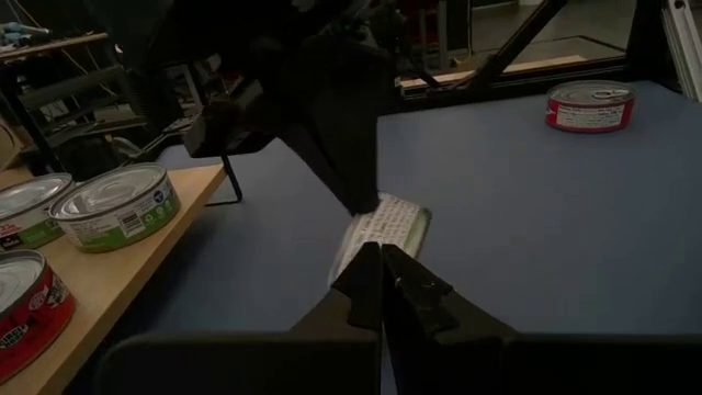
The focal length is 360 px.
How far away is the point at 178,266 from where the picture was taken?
0.308 m

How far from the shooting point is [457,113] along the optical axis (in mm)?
496

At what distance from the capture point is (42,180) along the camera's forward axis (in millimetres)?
324

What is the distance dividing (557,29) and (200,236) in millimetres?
4905

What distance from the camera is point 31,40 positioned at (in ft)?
10.084

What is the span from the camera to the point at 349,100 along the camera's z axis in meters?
0.175

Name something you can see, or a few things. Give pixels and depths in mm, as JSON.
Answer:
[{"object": "tipped tin", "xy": [382, 229], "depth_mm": 180}]

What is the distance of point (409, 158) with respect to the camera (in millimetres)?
407

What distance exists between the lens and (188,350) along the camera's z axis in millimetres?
35

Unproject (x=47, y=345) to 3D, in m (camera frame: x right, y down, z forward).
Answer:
(-0.166, 0.078, 0.191)

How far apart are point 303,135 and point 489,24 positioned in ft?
15.622

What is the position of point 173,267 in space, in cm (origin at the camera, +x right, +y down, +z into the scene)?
(-15.6, 5.8, 30.8)

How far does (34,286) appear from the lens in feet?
0.625

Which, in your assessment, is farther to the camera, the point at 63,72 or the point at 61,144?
the point at 63,72

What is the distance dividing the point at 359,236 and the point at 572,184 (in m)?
0.234

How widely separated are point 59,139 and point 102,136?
231 mm

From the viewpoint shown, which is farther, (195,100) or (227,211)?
(195,100)

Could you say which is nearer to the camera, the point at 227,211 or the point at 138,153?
the point at 227,211
